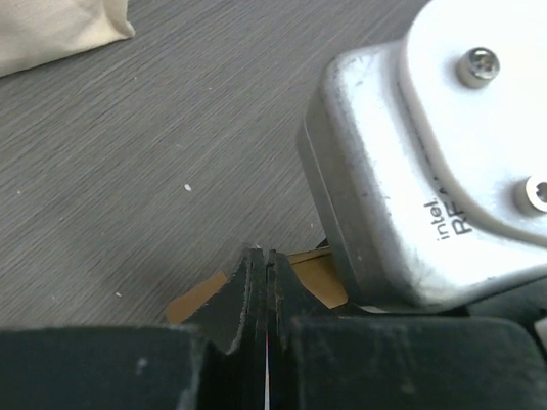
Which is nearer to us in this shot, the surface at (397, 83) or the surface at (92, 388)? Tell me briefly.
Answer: The surface at (92, 388) sits closer.
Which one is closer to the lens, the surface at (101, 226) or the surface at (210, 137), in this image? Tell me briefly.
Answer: The surface at (101, 226), it seems.
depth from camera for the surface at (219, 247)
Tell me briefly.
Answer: Around 264 millimetres.
